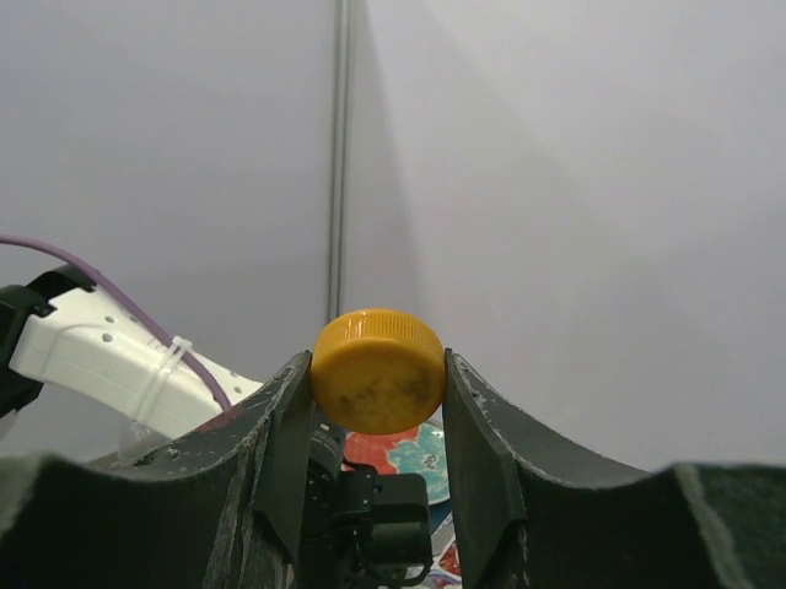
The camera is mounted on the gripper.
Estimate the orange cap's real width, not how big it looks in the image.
3.6 cm
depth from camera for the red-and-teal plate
83.3 cm
